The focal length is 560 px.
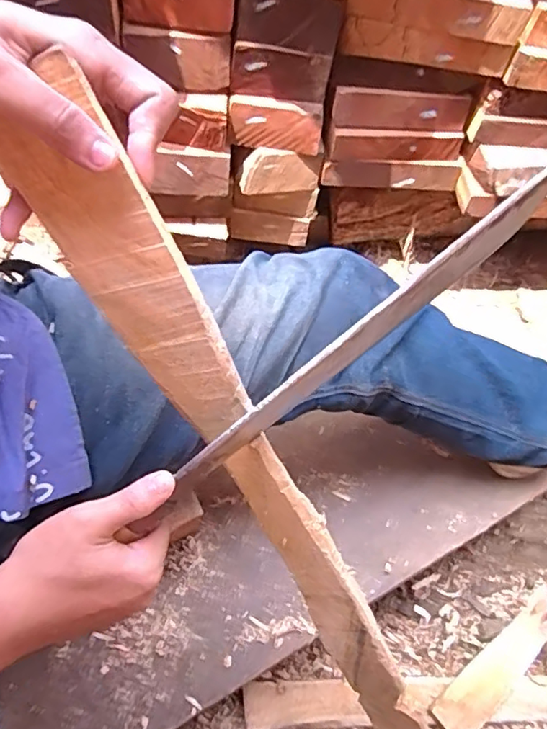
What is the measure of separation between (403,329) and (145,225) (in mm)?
345

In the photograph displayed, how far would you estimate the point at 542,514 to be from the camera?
0.83 m

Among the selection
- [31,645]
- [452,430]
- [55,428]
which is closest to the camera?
[31,645]

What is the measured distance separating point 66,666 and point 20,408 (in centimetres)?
37.4

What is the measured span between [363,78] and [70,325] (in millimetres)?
505

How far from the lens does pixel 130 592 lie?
32.7cm

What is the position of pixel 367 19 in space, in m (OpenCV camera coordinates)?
(0.107, -0.391, 0.665)

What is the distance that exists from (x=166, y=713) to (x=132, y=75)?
2.007 ft

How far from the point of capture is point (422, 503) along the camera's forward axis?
2.378ft

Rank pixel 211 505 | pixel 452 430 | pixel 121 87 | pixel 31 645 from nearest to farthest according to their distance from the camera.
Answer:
1. pixel 121 87
2. pixel 31 645
3. pixel 452 430
4. pixel 211 505

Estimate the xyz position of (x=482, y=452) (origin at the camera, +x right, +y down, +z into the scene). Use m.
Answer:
(0.250, 0.107, 0.657)

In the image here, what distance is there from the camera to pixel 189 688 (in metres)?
0.60

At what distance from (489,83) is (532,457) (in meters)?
0.47

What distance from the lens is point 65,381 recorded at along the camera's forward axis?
431 millimetres

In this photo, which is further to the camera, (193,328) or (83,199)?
(193,328)

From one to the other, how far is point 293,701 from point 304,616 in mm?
199

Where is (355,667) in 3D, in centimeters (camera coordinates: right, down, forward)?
(8.4, 31.0, 54.7)

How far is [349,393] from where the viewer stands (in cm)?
54.0

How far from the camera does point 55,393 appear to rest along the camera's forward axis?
0.42m

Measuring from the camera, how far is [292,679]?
2.509 feet

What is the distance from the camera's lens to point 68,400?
0.43 metres

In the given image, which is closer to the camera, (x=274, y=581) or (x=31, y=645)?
(x=31, y=645)

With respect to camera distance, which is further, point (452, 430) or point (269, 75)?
point (269, 75)
